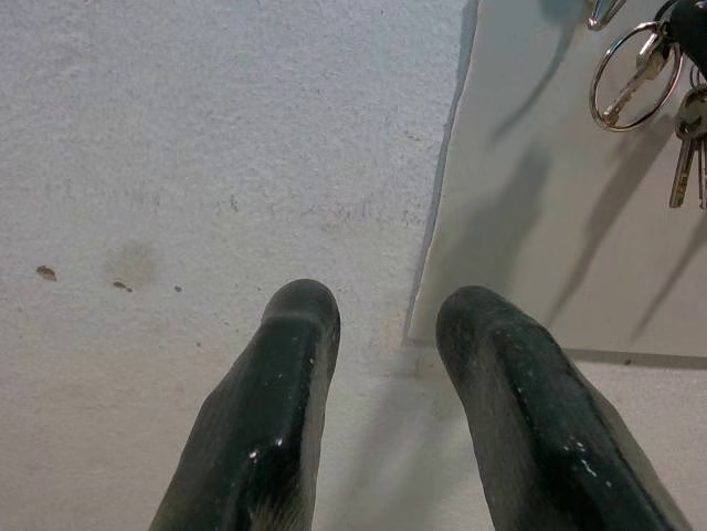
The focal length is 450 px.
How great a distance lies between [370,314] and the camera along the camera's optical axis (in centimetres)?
23.1

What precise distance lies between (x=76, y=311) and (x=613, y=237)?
270mm

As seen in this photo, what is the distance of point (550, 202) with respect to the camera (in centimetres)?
21.4

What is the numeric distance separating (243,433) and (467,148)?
6.73 inches

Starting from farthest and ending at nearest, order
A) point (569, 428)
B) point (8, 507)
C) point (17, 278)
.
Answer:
point (8, 507) → point (17, 278) → point (569, 428)

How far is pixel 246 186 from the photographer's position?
7.87 inches

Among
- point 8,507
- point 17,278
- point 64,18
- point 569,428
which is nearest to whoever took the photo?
point 569,428

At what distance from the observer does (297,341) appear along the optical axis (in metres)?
0.072

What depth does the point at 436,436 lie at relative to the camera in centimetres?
27.1

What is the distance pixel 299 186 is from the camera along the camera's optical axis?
0.201 metres

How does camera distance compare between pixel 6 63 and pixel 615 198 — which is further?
pixel 615 198

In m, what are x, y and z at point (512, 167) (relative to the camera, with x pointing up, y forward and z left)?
(0.044, 0.205, -0.069)

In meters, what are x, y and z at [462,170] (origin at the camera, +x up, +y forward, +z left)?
(0.042, 0.204, -0.046)

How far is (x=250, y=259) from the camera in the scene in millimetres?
214

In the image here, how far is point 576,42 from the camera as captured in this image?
0.603ft

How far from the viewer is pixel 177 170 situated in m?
0.194

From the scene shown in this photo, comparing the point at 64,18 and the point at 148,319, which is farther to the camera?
the point at 148,319

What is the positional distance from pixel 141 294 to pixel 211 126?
0.090 meters

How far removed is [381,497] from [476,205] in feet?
0.646

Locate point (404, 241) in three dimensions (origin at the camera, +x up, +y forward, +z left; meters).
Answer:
(0.011, 0.216, -0.022)

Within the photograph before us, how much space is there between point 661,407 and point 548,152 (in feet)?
0.617

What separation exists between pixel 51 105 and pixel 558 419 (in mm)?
209

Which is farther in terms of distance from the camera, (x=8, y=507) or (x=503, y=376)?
(x=8, y=507)
